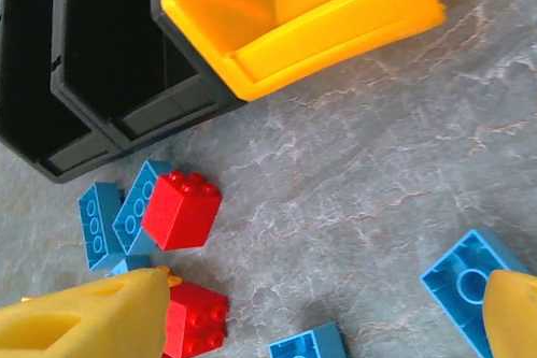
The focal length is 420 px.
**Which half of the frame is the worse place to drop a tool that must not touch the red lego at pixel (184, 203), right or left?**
Left

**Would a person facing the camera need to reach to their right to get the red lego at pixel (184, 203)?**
Yes

